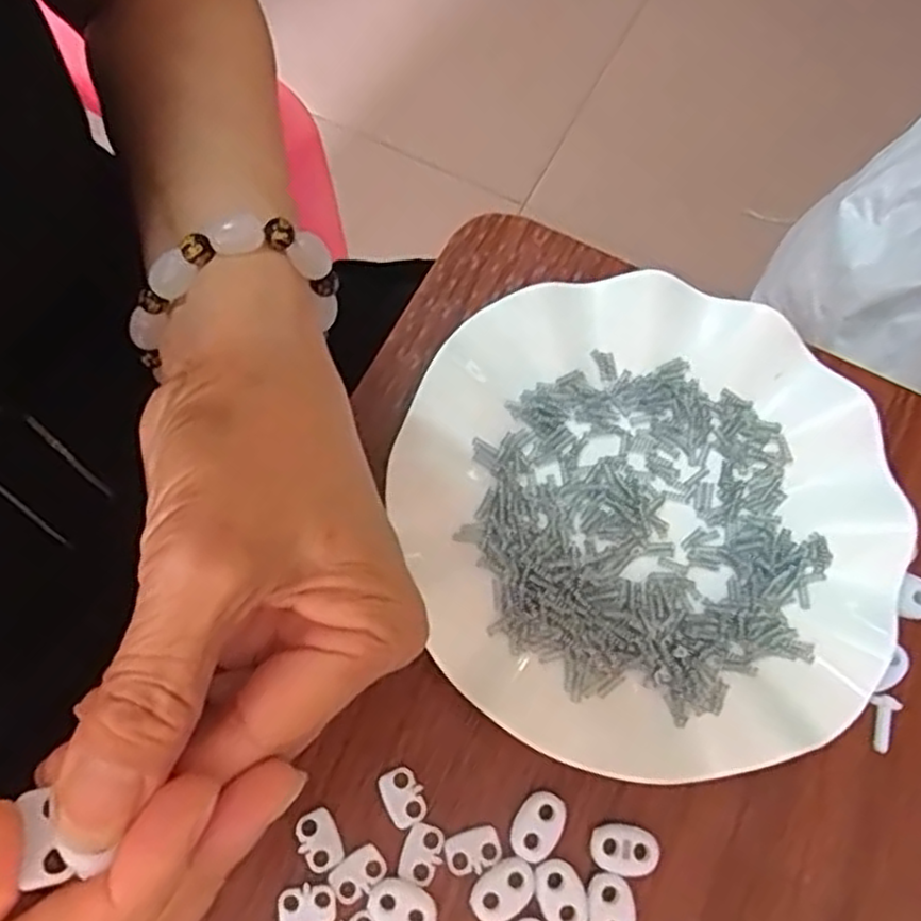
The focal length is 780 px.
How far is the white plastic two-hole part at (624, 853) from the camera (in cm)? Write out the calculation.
Opposite edges: (589, 850), (660, 850)
Actual span ≈ 2.4 cm
Span in pixels = 660 - 589 = 71 px
Distance from the camera = focal length × actual span / span in pixels = 780 × 2.4 / 71 = 26.4 cm
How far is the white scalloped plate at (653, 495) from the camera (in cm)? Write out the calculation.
Opposite edges: (392, 527), (918, 527)
Actual span ≈ 19.9 cm
Span in pixels = 918 - 392 = 526 px
Distance from the camera = focal length × actual span / span in pixels = 780 × 19.9 / 526 = 29.5 cm
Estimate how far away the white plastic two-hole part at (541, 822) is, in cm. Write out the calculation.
Opposite edges: (556, 795), (519, 857)
Actual span ≈ 2.5 cm
Span in pixels = √((556 - 519)² + (857 - 795)²) = 72 px
Distance from the camera = focal length × actual span / span in pixels = 780 × 2.5 / 72 = 27.1 cm
